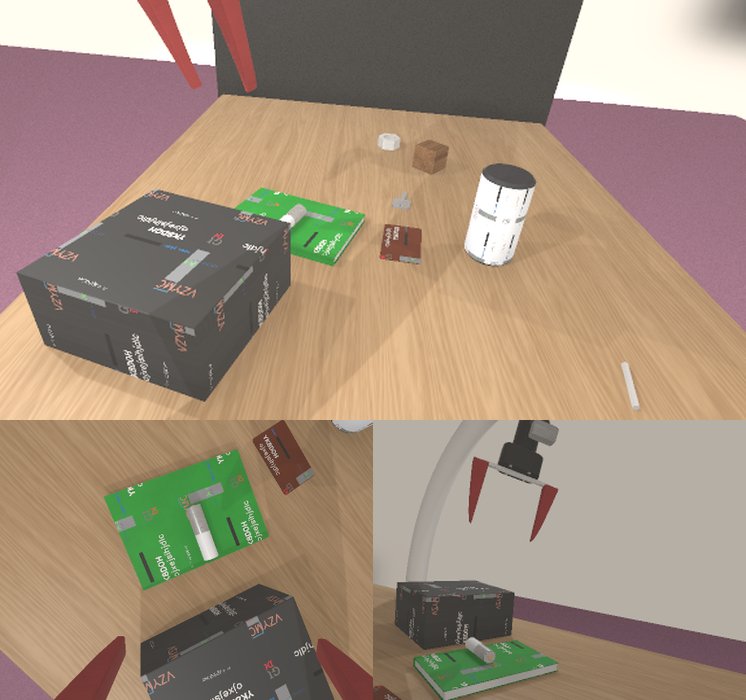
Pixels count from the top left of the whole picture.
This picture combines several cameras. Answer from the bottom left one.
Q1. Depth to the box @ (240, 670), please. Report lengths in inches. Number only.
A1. 10.9

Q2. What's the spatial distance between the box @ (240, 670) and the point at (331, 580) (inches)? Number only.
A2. 7.9

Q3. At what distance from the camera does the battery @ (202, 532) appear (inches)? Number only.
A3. 12.5

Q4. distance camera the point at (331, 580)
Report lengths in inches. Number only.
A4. 15.1

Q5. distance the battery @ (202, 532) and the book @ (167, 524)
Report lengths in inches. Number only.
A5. 1.7

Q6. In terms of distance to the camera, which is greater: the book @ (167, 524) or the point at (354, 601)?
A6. point at (354, 601)

